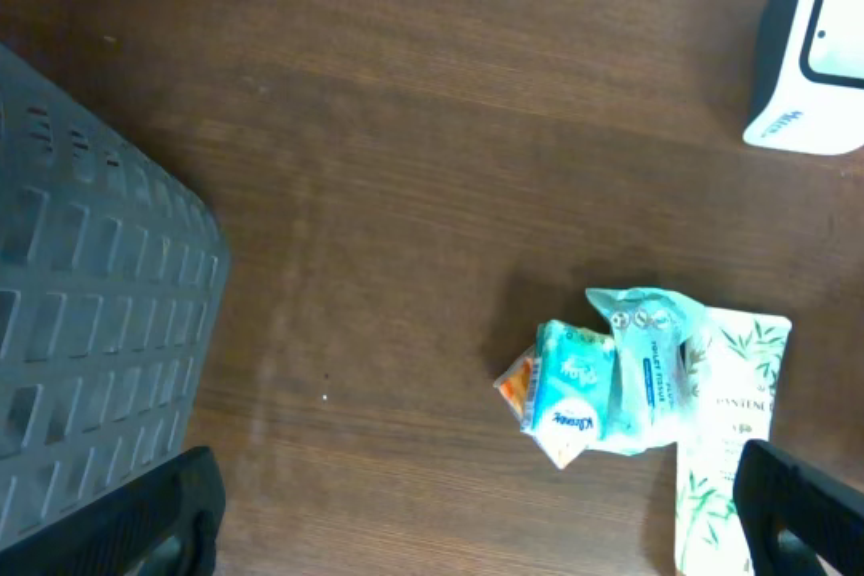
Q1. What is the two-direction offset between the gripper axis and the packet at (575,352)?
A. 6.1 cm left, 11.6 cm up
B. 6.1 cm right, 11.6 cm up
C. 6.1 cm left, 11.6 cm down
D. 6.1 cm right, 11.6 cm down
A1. D

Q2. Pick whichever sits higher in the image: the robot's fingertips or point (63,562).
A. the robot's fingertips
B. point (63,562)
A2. A

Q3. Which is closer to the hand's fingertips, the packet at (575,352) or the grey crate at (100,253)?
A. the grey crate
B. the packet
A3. A

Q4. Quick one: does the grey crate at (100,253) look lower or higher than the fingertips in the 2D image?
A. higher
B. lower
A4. A

